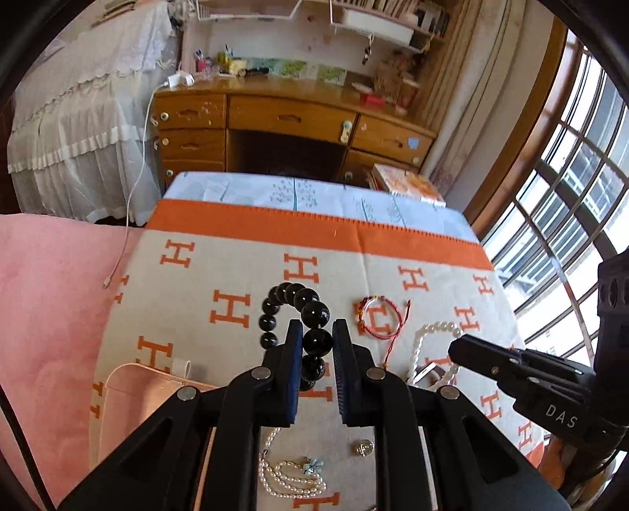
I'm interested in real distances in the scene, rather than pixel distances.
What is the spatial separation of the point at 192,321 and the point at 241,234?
147 mm

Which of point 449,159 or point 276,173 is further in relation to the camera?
point 276,173

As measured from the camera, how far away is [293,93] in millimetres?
725

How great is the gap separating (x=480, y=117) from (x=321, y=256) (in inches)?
35.71

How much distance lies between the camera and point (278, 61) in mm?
953

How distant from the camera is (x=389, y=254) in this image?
1.223ft

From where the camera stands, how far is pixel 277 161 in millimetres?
1049

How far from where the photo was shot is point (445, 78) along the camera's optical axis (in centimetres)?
66.7

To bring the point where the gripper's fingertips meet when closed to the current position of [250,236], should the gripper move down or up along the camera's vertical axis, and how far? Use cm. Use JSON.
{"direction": "up", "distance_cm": 7.8}

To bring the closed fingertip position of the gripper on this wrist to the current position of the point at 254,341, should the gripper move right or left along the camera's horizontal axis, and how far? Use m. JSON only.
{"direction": "left", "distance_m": 0.064}

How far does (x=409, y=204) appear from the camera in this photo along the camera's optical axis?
1.598 feet

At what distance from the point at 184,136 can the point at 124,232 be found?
23.70 inches

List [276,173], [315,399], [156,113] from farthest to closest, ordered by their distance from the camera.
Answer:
[276,173]
[156,113]
[315,399]

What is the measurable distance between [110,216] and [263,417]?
59.06 inches

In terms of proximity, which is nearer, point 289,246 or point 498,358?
point 498,358

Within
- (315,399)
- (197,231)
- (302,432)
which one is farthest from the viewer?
(197,231)

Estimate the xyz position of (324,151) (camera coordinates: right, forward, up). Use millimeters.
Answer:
(46, 955, 495)

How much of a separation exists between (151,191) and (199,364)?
3.728 feet

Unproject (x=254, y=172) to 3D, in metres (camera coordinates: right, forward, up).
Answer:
(-0.295, 1.122, 0.471)

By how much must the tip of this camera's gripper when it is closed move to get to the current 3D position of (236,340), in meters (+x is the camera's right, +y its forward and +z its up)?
(-0.084, 0.115, -0.045)

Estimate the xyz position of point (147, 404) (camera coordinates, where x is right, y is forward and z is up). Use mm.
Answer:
(-170, 175, -141)

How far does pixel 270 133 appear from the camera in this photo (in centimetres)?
90.5

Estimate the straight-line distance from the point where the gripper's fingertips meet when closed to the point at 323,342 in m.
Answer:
0.01

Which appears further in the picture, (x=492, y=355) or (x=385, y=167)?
(x=385, y=167)

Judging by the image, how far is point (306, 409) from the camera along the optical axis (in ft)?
0.70

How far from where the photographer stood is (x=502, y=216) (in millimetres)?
726

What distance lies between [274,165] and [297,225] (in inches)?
32.76
